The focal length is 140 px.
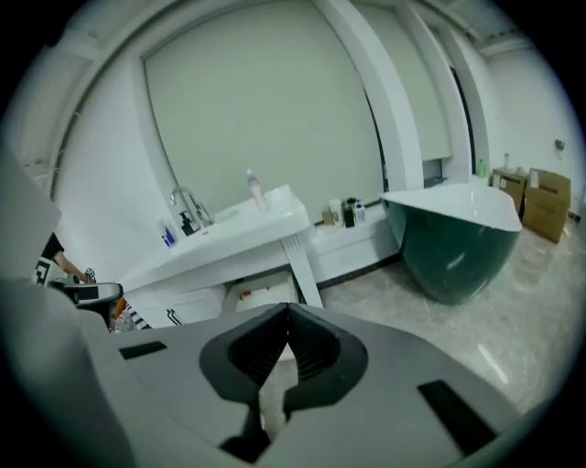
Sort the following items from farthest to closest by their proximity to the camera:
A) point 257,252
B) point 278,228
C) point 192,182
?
point 192,182, point 257,252, point 278,228

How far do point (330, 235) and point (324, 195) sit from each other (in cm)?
30.6

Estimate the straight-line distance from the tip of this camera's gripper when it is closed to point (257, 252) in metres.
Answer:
0.270

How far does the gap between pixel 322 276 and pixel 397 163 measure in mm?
1012

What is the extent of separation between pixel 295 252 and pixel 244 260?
0.471ft

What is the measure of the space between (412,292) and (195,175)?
167.9 cm

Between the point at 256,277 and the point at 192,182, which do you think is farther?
the point at 192,182

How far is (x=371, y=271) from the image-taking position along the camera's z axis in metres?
1.011

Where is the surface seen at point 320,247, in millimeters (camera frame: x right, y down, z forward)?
(192, 85, 930)

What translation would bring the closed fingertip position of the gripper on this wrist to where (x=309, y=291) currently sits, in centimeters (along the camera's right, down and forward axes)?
(6.0, 13.2, 32.7)

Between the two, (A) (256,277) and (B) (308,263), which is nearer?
(B) (308,263)

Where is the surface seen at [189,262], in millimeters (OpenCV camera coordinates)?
(-272, 75, 315)

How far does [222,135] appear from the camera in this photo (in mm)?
737

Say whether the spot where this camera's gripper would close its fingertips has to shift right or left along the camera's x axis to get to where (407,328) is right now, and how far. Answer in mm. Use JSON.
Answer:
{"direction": "right", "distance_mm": 642}

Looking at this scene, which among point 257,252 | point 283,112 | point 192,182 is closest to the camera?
point 257,252

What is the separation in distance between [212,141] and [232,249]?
87.9 cm

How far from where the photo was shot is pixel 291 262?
381 mm

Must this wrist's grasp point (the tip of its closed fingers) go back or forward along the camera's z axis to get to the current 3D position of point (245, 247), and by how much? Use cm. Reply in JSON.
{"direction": "forward", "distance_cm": 20.3}

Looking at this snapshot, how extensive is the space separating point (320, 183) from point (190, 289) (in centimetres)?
96.3

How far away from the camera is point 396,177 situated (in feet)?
2.781

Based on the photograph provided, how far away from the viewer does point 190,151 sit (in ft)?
2.435

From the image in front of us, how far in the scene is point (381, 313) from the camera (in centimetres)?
69.4

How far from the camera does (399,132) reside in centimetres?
64.2

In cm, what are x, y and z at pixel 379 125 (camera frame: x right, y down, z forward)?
(63.5, -80.1, 75.8)

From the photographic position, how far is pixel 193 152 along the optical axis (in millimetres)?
749

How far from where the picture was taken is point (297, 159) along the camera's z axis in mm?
865
